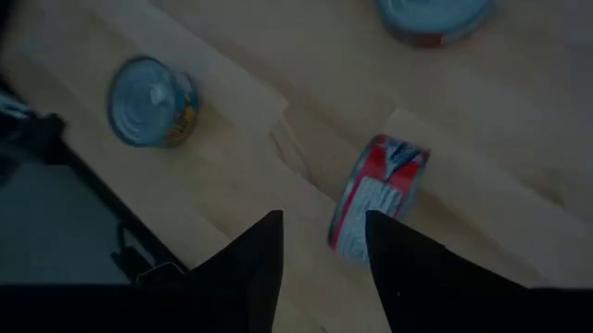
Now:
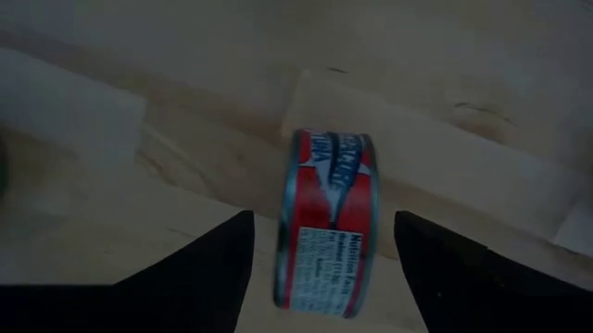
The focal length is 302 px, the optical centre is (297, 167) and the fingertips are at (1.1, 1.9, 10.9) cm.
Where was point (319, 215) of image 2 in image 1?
[379, 172]
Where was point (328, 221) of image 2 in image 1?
[383, 177]
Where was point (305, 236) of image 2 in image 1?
[366, 182]
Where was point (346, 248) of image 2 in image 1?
[389, 197]
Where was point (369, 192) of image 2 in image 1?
[414, 172]
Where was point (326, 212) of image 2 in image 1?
[384, 172]
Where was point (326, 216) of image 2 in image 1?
[383, 174]
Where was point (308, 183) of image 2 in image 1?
[377, 154]
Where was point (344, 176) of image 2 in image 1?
[401, 158]
